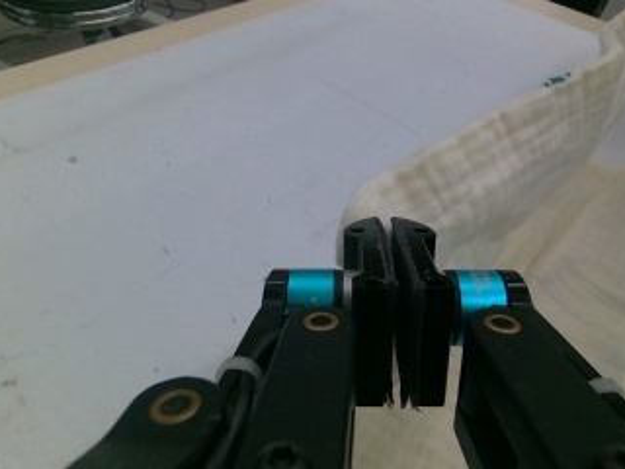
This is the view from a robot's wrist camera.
**Question:** Camera-to-cloth near (516,167) range? Give it in centimeters.
**Answer:** 18.4

**Question:** Depth reading at the point at (387,188)? Give it in centimeters.
**Answer:** 16.1

**Question:** If you measured from the camera, would the point at (45,409) or the point at (124,67) be closer?
**Answer:** point at (45,409)

